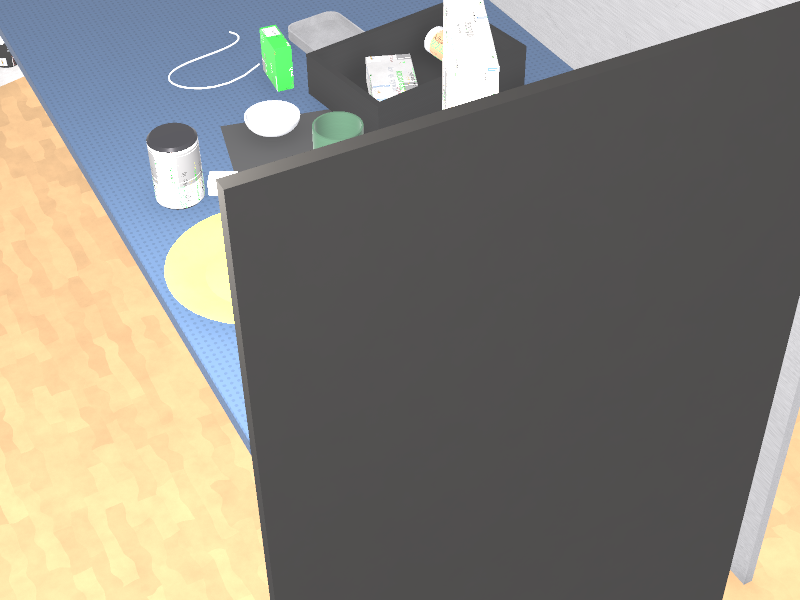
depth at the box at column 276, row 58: 2.12 m
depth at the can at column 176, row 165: 1.86 m
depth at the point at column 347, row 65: 2.16 m
